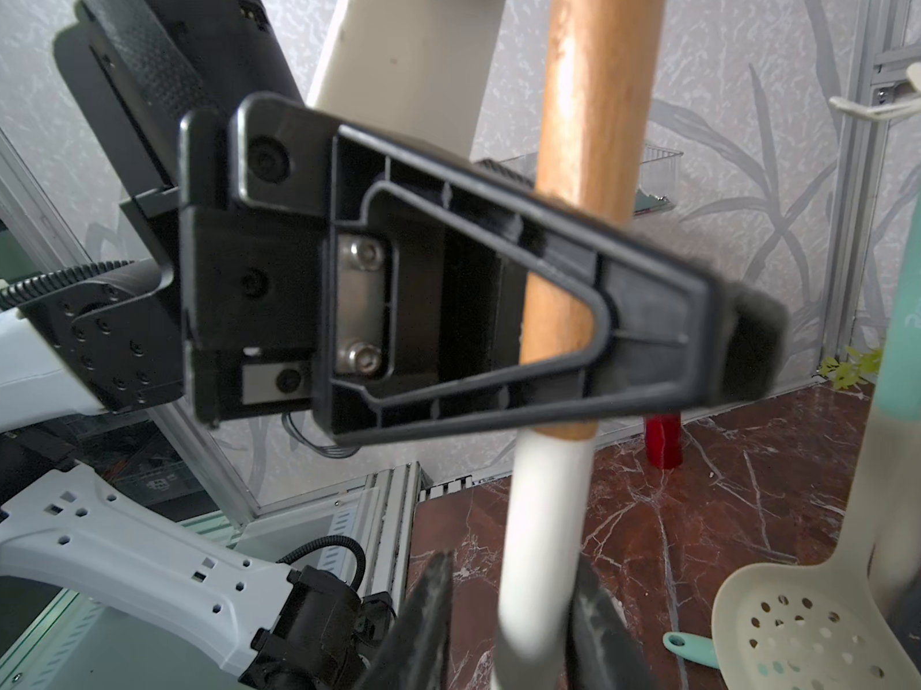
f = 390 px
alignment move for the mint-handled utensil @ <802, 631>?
17.7 cm right, 15.6 cm down.
